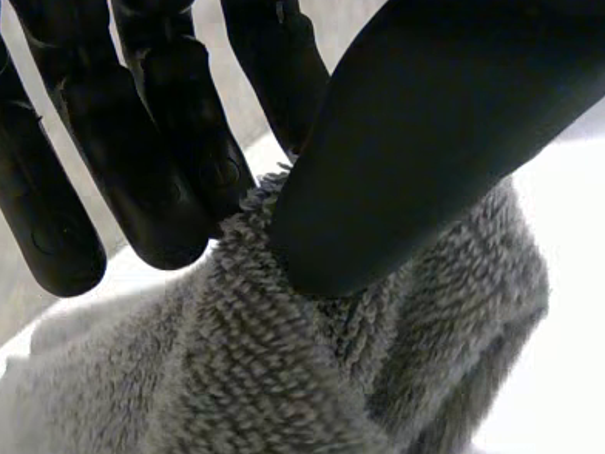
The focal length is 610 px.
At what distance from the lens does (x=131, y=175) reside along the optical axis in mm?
131

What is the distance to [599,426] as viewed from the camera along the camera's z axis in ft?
0.88

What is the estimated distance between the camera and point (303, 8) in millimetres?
852

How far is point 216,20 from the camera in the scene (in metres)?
0.77

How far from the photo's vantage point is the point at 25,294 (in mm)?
619

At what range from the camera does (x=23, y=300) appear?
2.025 feet

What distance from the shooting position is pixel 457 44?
0.239 feet

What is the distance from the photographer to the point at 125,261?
0.64 m
